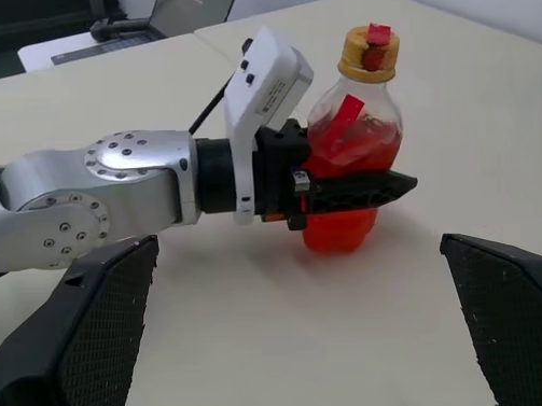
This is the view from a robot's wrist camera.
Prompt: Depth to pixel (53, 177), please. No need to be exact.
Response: 22 cm

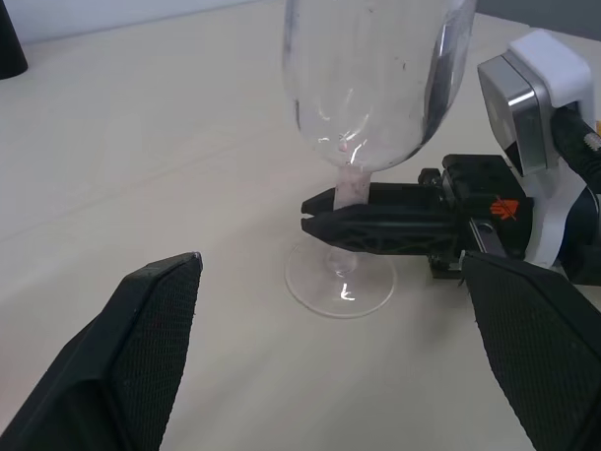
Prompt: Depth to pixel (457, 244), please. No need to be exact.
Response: 19 cm

